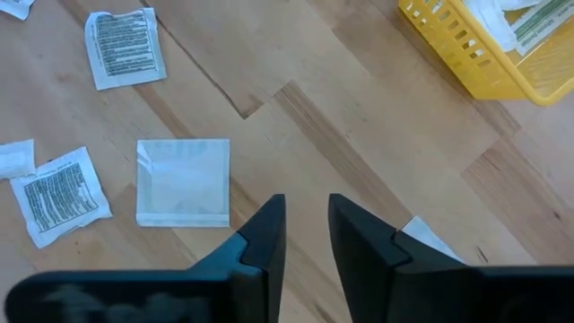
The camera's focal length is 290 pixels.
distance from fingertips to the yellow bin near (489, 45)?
12.9 cm
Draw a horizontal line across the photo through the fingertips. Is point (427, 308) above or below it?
below
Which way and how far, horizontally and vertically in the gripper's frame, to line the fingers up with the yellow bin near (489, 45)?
right: 9.5 cm / up: 5.8 cm
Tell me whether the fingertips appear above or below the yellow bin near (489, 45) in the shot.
below
